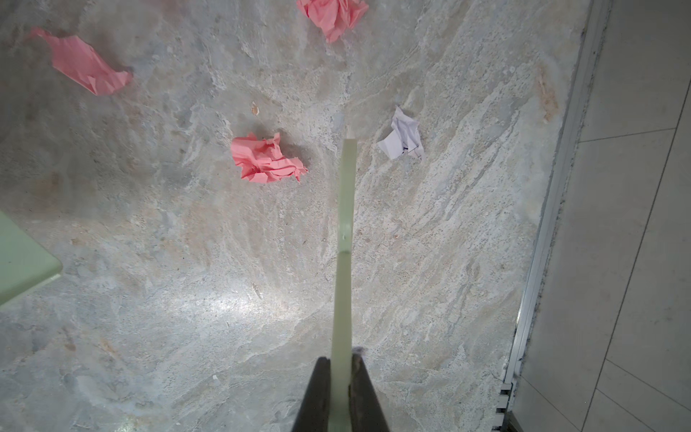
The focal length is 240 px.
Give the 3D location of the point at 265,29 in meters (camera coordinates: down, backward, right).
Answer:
(-0.188, -0.239, -0.066)

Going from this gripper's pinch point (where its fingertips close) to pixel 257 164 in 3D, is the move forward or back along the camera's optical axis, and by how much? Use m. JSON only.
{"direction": "forward", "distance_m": 0.148}

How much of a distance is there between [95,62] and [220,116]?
10.5 centimetres

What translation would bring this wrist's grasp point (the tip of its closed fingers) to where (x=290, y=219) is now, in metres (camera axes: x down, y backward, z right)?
(-0.065, -0.181, -0.048)

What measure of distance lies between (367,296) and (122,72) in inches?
13.10

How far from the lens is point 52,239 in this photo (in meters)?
0.27

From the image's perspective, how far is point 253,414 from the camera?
0.32 metres

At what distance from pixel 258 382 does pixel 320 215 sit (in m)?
0.22

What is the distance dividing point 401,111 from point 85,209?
1.153 feet

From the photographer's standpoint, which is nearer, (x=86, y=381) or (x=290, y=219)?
(x=290, y=219)

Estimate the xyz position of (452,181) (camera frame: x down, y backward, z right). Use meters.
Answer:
(-0.055, -0.276, 0.137)

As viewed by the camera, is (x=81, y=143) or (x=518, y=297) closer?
(x=81, y=143)

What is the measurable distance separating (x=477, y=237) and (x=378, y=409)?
10.88 inches

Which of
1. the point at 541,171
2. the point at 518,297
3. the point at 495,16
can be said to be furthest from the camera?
the point at 518,297

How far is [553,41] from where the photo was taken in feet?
0.83

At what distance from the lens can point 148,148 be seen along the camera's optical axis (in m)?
0.25

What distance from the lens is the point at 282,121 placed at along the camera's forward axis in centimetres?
25.6

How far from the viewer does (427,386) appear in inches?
12.80

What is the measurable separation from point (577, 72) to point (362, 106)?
238 mm

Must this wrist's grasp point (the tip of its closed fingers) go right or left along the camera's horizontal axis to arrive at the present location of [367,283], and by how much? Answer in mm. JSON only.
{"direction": "right", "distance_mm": 42}

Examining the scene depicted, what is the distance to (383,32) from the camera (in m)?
0.24

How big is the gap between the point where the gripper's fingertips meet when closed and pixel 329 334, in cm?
22.0

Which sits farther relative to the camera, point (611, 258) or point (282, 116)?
point (611, 258)

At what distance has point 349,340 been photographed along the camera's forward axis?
0.09 meters

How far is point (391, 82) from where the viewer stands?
25.4 cm

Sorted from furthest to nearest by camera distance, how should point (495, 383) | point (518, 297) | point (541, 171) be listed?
point (495, 383) > point (518, 297) > point (541, 171)

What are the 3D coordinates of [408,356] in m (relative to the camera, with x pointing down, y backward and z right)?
(0.150, -0.315, 0.099)
